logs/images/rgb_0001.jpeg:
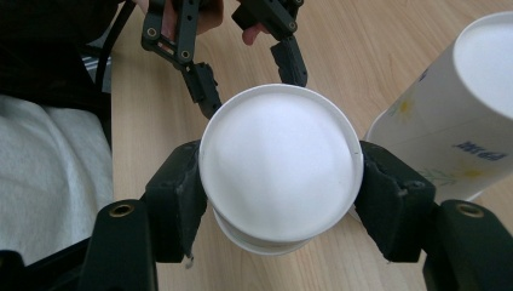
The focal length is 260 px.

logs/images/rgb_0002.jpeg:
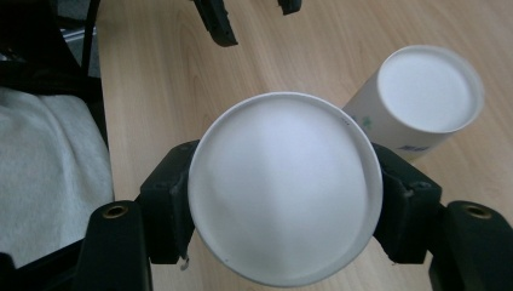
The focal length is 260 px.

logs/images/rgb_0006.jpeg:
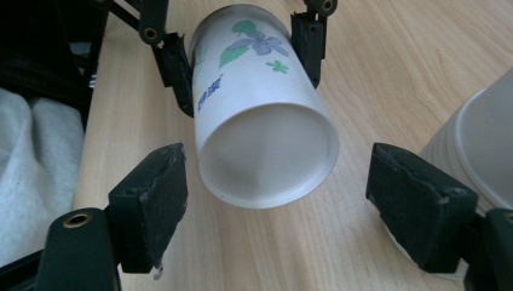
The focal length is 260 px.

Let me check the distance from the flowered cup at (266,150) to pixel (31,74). 32.9 cm
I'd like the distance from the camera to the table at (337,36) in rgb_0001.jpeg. 33.9 cm
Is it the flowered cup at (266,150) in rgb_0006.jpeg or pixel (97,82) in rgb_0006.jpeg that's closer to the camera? The flowered cup at (266,150) in rgb_0006.jpeg
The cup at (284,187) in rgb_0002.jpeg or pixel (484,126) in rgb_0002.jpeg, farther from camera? Pixel (484,126) in rgb_0002.jpeg
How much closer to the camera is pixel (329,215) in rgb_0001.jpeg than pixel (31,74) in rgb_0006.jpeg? 21.1 cm
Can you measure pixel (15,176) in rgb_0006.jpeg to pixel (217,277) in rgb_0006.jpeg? 17.3 cm
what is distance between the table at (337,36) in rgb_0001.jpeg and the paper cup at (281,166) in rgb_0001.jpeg 30.8 cm
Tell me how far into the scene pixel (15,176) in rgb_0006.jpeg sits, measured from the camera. 20.0 cm
